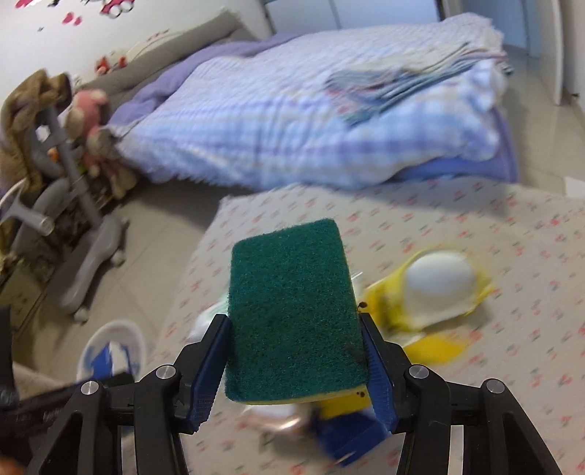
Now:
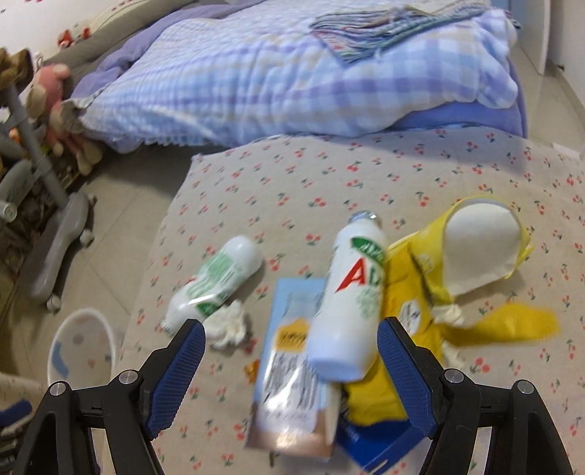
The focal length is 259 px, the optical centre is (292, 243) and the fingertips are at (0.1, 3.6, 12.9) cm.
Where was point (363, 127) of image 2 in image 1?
[364, 181]
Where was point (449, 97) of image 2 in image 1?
[435, 154]
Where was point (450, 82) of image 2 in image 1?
[434, 142]
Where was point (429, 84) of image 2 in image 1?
[416, 145]
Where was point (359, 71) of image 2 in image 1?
[359, 133]
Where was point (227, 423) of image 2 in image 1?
[231, 415]
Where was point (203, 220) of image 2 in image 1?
[227, 256]
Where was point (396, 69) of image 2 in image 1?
[389, 132]
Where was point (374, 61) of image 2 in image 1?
[372, 124]
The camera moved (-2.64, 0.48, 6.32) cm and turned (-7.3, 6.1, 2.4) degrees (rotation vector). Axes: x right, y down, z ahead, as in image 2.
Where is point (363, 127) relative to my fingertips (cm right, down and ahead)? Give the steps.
In image 1: (364, 181)
Lens distortion: too large to triangulate
Estimated depth ~ 28.9 cm
Right of the camera ~ 8.7 cm
Down from the camera ~ -14.4 cm
From the fingertips = (right, down, depth) - fingertips = (8.7, -14.4, 28.9) - (0.1, 3.6, 12.9) = (8.6, -18.0, 16.0) cm
Between the fingers? no
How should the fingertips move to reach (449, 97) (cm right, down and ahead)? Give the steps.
In image 1: (435, 154)
Lens distortion: too large to triangulate
Estimated depth ~ 20.9 cm
Right of the camera ~ 17.0 cm
Down from the camera ~ -15.8 cm
From the fingertips = (right, down, depth) - fingertips = (17.0, -15.8, 20.9) - (0.1, 3.6, 12.9) = (16.9, -19.4, 8.0) cm
Between the fingers? no
